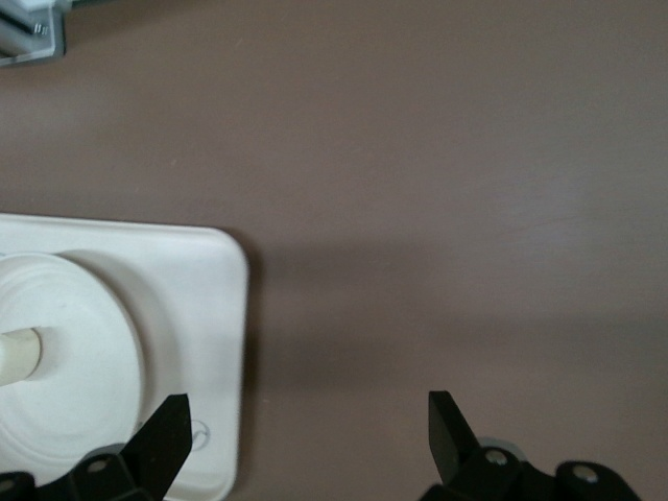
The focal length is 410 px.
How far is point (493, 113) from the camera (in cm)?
28.3
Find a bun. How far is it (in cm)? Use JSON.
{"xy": [19, 360], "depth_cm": 34.4}
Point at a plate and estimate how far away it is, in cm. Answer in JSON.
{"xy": [89, 356], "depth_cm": 34.2}
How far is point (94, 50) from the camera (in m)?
0.341
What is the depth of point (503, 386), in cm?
28.7
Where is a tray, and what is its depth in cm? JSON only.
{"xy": [214, 334], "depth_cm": 32.0}
